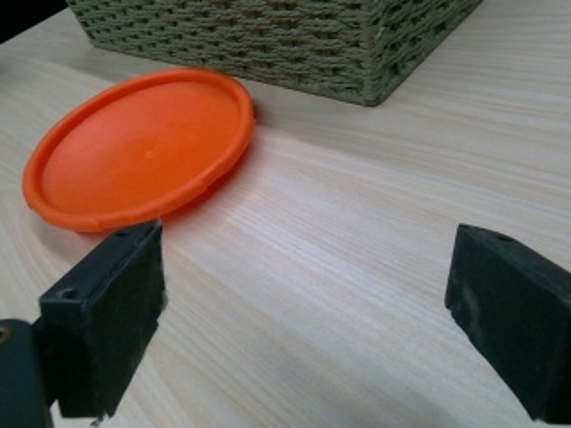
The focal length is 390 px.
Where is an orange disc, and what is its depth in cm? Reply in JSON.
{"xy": [138, 150], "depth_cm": 25.9}
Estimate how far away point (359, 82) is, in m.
0.227
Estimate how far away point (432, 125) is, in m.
0.210
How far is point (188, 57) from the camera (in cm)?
33.4
